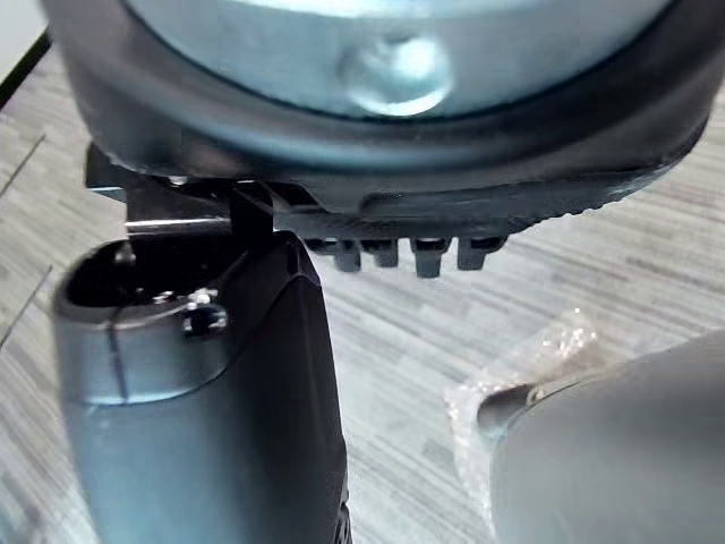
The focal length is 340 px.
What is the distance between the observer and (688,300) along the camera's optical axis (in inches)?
21.09

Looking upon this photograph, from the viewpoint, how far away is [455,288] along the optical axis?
629 mm

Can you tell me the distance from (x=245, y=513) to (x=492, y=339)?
60.3 centimetres

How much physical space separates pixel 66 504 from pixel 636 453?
1140 millimetres

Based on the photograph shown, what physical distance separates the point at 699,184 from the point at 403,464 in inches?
27.06

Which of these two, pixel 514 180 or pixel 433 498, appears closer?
pixel 514 180

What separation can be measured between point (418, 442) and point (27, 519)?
0.988 metres

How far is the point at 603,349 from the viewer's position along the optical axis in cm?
55.6

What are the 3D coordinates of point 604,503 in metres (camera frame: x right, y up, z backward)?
(0.080, -0.077, -0.115)

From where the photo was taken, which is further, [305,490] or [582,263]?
[582,263]

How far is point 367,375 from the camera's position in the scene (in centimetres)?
65.0

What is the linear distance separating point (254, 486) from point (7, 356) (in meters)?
1.266

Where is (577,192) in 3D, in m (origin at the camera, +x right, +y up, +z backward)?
(0.040, 0.016, -0.066)

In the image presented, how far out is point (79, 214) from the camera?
87.2 cm

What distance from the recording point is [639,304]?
0.552 metres

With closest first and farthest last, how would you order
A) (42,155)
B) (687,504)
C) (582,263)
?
(687,504), (582,263), (42,155)

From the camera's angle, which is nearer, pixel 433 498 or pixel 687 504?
pixel 687 504

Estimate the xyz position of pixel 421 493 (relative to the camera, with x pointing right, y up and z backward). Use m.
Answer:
(0.092, -0.378, -0.597)

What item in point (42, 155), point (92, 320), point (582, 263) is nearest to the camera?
point (92, 320)

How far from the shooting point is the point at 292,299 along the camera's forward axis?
2.49 inches

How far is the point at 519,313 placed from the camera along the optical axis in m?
0.596

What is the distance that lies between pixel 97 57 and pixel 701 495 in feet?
0.549

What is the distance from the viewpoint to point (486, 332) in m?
0.606
